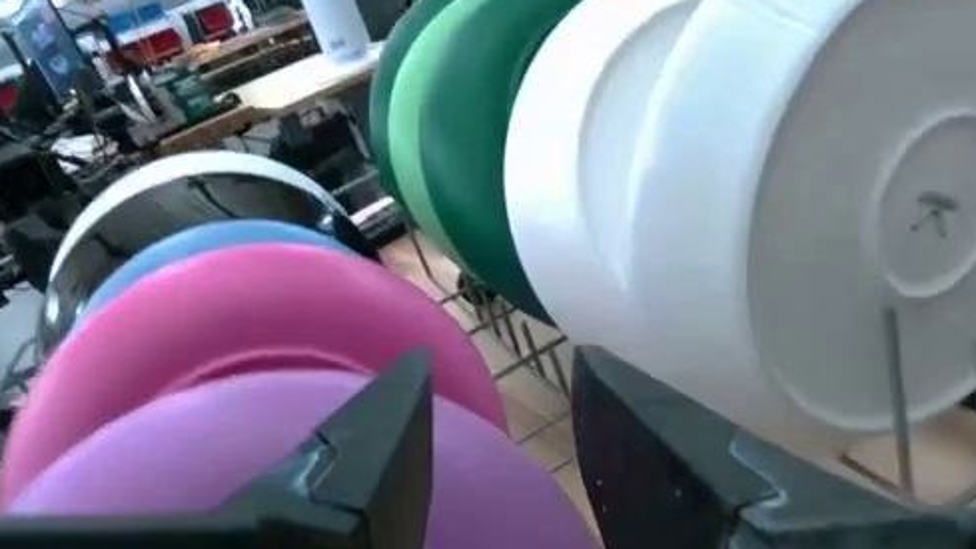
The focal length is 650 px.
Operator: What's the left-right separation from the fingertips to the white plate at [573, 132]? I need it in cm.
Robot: 4.0 centimetres to the right.
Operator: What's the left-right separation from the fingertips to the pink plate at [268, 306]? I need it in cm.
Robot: 6.7 centimetres to the left.
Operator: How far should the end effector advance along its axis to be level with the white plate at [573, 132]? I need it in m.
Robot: Approximately 0.164 metres.
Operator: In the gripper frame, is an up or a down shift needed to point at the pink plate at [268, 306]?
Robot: Down.
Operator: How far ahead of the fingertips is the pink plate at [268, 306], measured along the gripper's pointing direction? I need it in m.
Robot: About 0.096 metres.
